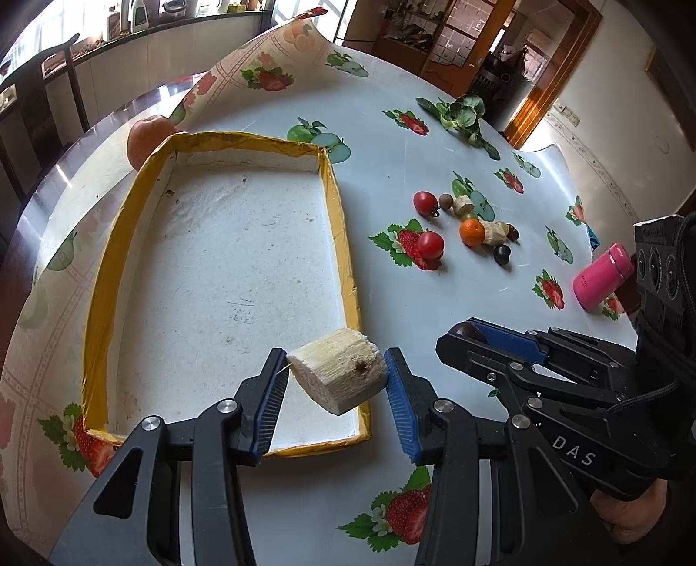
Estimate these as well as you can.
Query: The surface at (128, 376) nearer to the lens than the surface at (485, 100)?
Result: yes
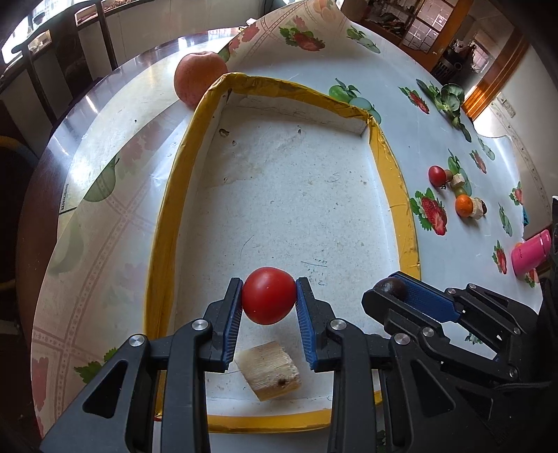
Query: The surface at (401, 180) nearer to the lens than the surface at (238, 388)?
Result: no
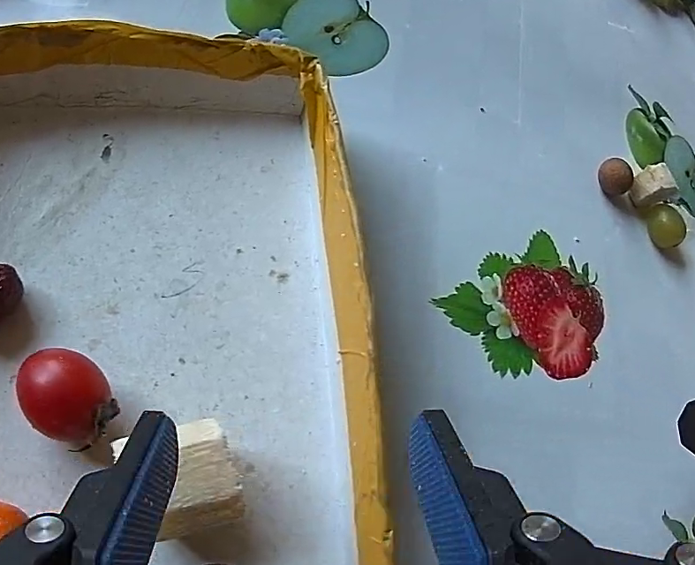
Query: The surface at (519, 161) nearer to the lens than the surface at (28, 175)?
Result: no
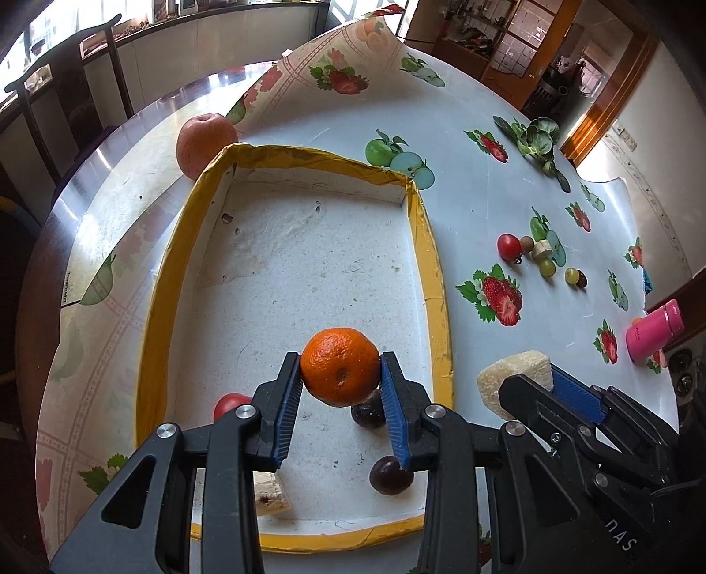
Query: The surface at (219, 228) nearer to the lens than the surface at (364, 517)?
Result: no
